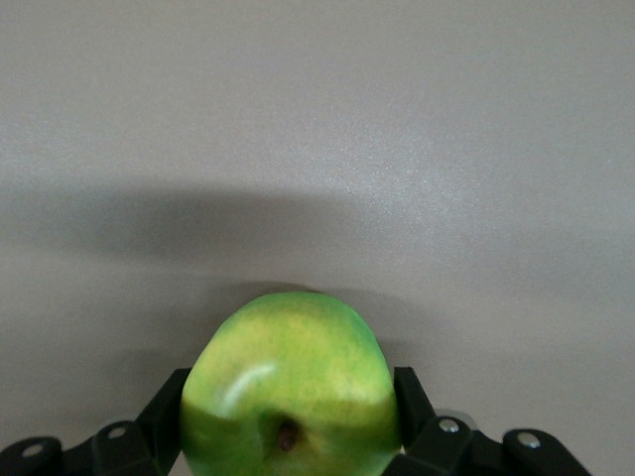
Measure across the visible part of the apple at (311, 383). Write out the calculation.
Actual size ≈ 7.2 cm
Endpoints: (186, 383), (392, 383)
Apparent size = 392 − 186 = 206 px
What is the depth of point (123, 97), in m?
0.168
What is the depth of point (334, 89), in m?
0.171
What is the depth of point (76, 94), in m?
0.167
